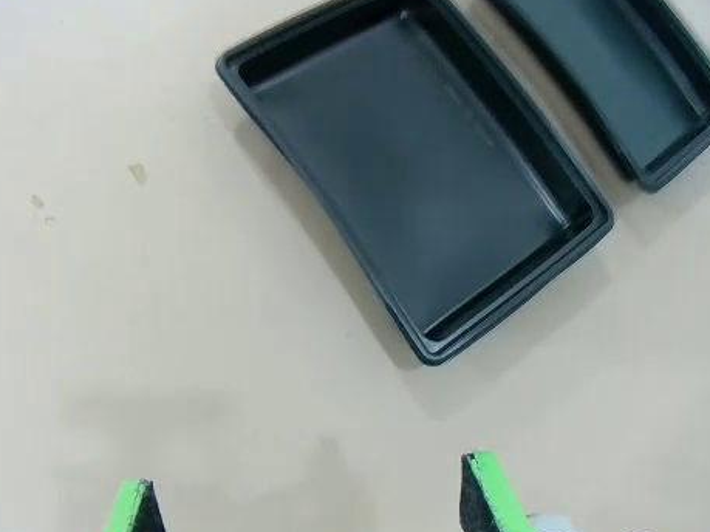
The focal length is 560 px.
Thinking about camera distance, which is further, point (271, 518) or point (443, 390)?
point (443, 390)

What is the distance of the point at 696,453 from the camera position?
0.991 ft

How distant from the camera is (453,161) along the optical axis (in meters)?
0.307

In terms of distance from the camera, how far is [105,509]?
0.783 feet

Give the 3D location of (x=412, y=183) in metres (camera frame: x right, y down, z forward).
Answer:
(0.031, -0.045, 0.300)

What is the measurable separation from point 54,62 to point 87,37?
2.5cm

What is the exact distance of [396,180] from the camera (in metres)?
0.299

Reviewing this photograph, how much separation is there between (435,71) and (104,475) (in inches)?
11.31

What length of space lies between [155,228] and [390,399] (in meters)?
0.148

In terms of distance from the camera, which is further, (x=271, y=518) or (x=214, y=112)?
(x=214, y=112)

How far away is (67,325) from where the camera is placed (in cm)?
25.5

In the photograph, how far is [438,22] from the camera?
307 millimetres

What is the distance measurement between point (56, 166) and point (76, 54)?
0.073 meters

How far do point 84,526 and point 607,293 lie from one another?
316mm

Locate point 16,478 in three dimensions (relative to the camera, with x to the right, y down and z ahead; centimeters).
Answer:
(-17.2, 10.6, 23.3)

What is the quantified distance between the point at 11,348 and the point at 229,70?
18.1 cm

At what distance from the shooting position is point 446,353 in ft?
0.840

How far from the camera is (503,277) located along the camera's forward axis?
297mm

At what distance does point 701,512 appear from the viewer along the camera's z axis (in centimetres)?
29.5

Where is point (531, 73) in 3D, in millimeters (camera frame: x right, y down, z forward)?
(113, -124, 334)

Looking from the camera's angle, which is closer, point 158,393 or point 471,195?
point 158,393
